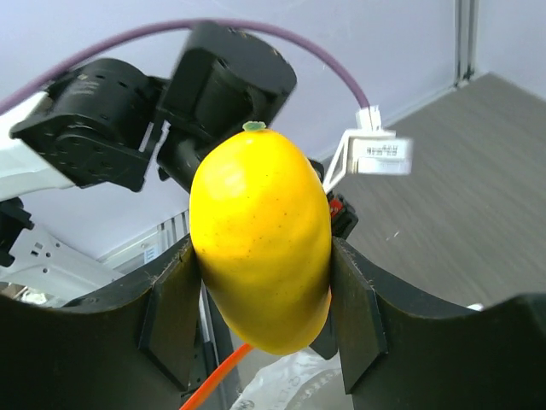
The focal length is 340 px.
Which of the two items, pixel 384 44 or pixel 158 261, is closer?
pixel 158 261

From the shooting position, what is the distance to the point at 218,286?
0.12 m

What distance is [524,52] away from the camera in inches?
23.96

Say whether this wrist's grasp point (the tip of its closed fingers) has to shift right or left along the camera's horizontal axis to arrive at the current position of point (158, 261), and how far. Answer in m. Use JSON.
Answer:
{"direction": "left", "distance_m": 0.035}

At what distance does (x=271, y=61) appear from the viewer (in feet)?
0.66

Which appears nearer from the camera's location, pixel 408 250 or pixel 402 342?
pixel 402 342

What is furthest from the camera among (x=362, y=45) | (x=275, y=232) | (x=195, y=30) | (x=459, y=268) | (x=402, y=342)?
(x=362, y=45)

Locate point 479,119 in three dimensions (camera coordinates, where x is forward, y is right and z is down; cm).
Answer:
(64.0, 39.8, -16.5)

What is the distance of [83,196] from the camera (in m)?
0.72

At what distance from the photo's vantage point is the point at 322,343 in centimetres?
26.2

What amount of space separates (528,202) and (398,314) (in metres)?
0.57

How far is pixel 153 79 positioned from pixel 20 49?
40.2 centimetres

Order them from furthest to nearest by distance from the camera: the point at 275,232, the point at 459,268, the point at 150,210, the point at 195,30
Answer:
the point at 150,210 → the point at 459,268 → the point at 195,30 → the point at 275,232

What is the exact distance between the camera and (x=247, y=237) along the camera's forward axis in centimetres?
10.6

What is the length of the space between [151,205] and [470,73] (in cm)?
79.7

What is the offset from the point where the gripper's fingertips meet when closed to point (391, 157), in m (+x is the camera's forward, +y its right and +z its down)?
(0.068, 0.079, -0.049)

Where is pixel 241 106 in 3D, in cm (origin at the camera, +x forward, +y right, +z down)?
(19.2, -1.9, -5.7)

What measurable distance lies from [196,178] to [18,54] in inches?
22.19

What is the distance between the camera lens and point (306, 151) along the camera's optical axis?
0.80 metres

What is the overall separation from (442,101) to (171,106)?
67.5 centimetres

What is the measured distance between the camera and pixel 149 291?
0.08 metres

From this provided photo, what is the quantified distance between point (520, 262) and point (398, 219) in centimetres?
18.3

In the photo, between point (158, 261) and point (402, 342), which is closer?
point (402, 342)

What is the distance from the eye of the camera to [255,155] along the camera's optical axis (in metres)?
0.11

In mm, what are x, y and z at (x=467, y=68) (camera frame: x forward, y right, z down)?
(749, 437, -308)

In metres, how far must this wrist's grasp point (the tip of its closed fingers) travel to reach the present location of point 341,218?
0.09

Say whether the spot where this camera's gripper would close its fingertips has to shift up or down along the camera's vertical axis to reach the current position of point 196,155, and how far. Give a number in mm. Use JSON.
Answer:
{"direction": "up", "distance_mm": 52}
